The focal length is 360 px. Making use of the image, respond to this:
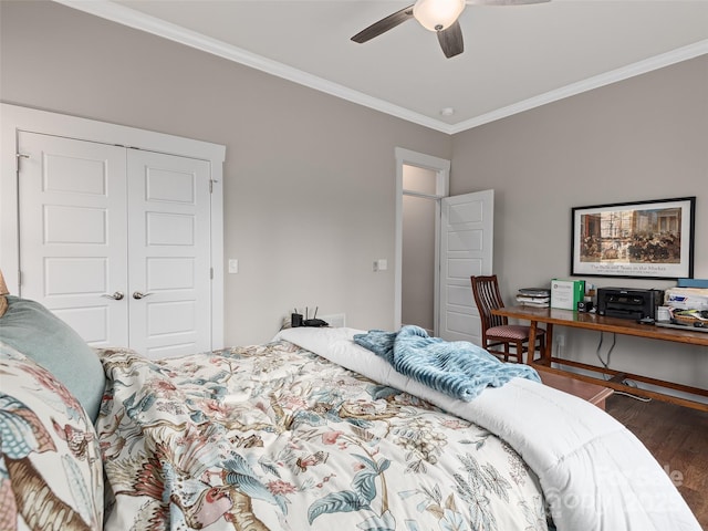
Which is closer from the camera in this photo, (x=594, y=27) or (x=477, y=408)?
(x=477, y=408)

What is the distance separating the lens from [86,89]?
2.56 meters

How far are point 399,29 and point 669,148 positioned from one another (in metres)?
2.56

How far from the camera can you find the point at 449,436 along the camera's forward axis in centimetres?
102

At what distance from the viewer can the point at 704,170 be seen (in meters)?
3.01

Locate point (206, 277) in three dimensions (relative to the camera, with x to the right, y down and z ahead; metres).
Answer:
(-1.24, 0.10, 3.07)

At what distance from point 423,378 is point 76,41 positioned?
124 inches

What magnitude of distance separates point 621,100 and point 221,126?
3709mm

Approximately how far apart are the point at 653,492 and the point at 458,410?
537mm

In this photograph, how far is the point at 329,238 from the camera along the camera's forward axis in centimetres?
383

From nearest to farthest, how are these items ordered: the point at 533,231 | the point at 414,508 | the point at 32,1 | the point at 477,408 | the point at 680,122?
1. the point at 414,508
2. the point at 477,408
3. the point at 32,1
4. the point at 680,122
5. the point at 533,231

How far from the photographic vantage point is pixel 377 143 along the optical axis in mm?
4199

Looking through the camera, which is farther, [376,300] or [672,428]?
[376,300]

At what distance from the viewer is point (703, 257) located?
301cm

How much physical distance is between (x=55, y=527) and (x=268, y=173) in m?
3.23

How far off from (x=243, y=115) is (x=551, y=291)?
3452 millimetres

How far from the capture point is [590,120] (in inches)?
144

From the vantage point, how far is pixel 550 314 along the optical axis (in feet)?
10.9

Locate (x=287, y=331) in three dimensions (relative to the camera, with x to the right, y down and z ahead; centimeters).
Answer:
(-40, 40, 220)

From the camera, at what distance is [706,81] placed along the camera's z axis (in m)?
2.99

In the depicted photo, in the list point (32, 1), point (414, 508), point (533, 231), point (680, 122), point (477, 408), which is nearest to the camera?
point (414, 508)

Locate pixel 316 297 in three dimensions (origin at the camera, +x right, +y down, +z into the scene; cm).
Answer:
(-38, 32, 375)

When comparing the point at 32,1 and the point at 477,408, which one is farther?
the point at 32,1
